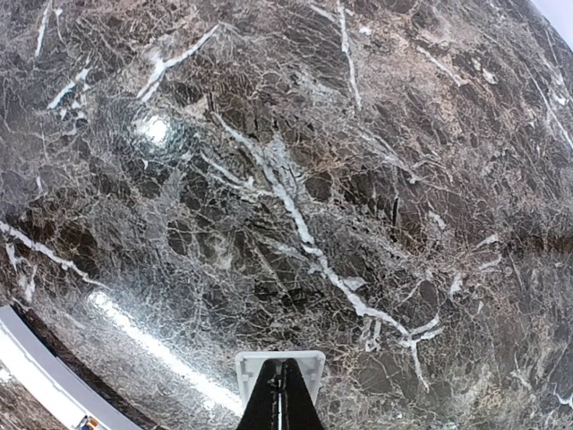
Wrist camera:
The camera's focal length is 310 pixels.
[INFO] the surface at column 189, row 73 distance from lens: 170 millimetres
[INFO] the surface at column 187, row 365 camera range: 164 millimetres
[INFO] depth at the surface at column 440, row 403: 175 millimetres
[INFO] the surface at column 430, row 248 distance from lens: 178 millimetres
